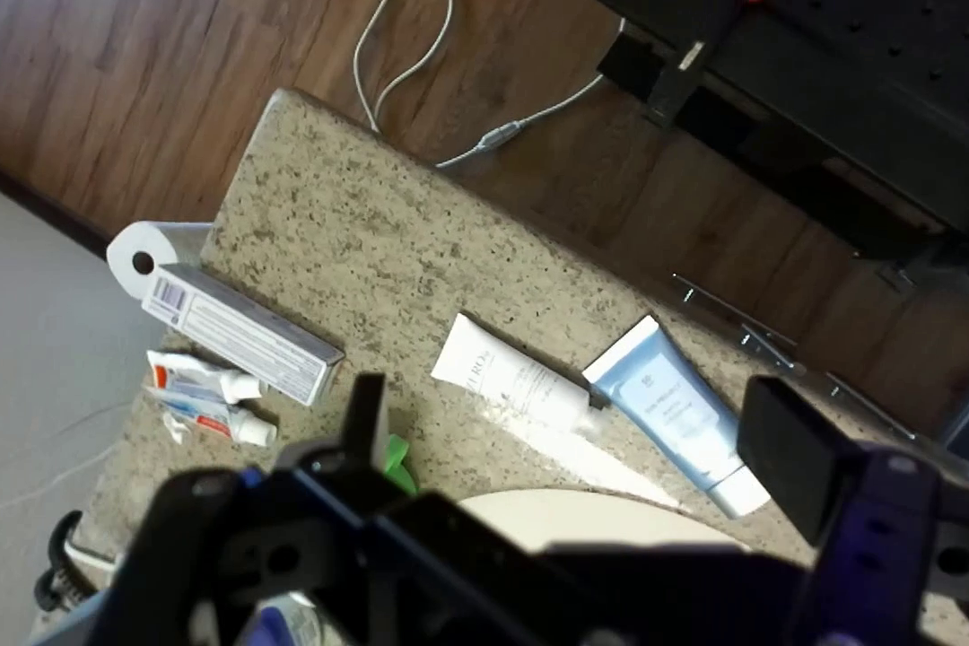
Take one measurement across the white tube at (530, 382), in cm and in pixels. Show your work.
Actual span ≈ 10.4 cm
Opposite edges: (444, 344), (597, 413)
Apparent span = √((597 − 444)² + (413 − 344)²) = 168 px
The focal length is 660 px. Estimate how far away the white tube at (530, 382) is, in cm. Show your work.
Depth = focal length × actual span / apparent span = 660 × 10.4 / 168 = 40.9 cm
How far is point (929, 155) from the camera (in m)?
0.37
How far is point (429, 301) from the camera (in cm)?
43.2
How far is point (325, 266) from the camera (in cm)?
44.9
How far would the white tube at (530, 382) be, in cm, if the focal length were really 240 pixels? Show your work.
Depth = focal length × actual span / apparent span = 240 × 10.4 / 168 = 14.9 cm
